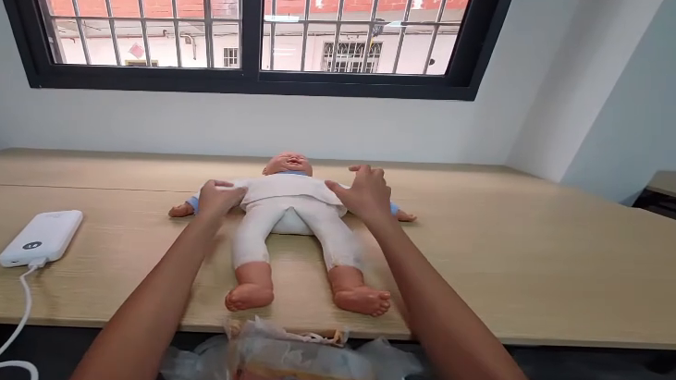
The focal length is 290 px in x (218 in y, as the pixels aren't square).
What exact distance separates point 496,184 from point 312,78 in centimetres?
71.3

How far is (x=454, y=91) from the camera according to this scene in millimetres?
1035

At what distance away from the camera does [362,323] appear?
1.145ft

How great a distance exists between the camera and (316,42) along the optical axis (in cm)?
414.2

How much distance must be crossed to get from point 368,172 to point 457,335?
266 millimetres

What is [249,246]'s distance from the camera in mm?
383

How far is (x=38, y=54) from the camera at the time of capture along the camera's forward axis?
2.164 ft

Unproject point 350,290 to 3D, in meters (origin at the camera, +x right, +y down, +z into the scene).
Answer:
(0.010, 0.150, 0.358)

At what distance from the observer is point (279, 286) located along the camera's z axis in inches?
15.53

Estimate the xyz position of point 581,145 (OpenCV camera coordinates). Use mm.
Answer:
(662, -172, 997)

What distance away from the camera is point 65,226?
386 millimetres

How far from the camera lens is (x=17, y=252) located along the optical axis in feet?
1.05

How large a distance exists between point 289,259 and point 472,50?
0.99m

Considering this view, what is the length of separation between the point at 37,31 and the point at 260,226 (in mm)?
1047

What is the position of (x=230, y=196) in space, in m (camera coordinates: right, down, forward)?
(-0.160, 0.014, 0.414)

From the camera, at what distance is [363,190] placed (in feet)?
1.43
